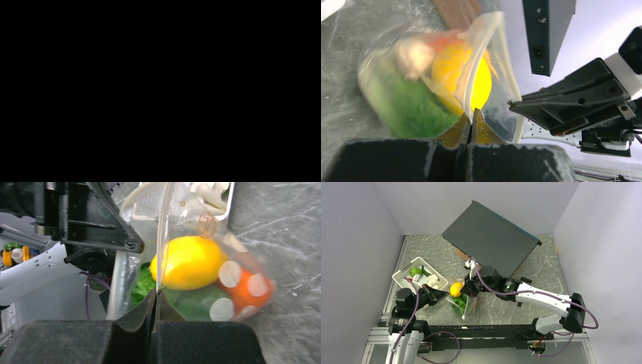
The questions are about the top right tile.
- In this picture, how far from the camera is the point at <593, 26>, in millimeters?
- Roughly 691 millimeters from the viewpoint.
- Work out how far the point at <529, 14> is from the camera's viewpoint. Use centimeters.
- It's about 27 centimeters away.
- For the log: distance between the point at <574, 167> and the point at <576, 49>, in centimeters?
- The distance is about 56 centimeters.
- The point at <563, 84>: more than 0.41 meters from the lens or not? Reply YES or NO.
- NO.
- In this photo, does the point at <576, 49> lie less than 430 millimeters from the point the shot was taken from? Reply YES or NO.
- NO.
